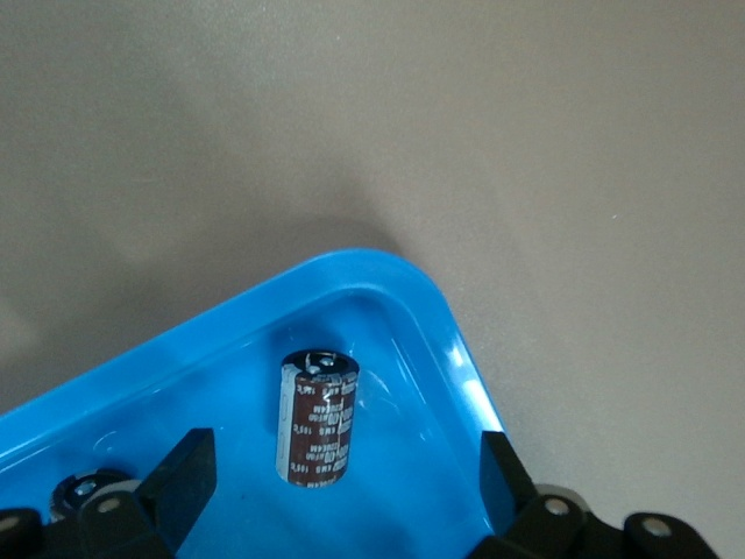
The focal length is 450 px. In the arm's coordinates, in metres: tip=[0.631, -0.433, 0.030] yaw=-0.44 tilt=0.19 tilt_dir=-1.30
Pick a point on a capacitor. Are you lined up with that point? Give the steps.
Capacitor: pixel (319, 377)
Where the gripper would land: (346, 444)
Offset right in the picture ≈ -0.009 m
Offset up in the picture ≈ 0.028 m
Picture right, in the arm's axes = (cos(yaw), sin(yaw)) = (cos(-0.44), sin(-0.44)) = (0.905, -0.426)
Picture up, in the arm's axes = (-sin(yaw), cos(yaw)) = (0.426, 0.905)
Move = offset right × picture right + offset up × picture up = -0.009 × (0.905, -0.426) + 0.028 × (0.426, 0.905) = (0.004, 0.029) m
Target = tip + move = (0.631, -0.433) + (0.004, 0.029) = (0.635, -0.404) m
Length of the move = √(0.004² + 0.029²) = 0.029 m
Lined up (within 0.02 m)? 0.029 ≥ 0.02, so no
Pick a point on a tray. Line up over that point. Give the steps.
Tray: pixel (404, 501)
Where the gripper would land: (346, 444)
Offset right in the picture ≈ 0.027 m
Offset up in the picture ≈ -0.051 m
Picture right, in the arm's axes = (cos(yaw), sin(yaw)) = (cos(-0.44), sin(-0.44)) = (0.905, -0.426)
Picture up, in the arm's axes = (-sin(yaw), cos(yaw)) = (0.426, 0.905)
Move = offset right × picture right + offset up × picture up = 0.027 × (0.905, -0.426) + (-0.051) × (0.426, 0.905) = (0.003, -0.058) m
Target = tip + move = (0.631, -0.433) + (0.003, -0.058) = (0.634, -0.491) m
Length of the move = √(0.003² + (-0.058)²) = 0.058 m
Lined up before moving (within 0.02 m)? 0.058 ≥ 0.02, so no
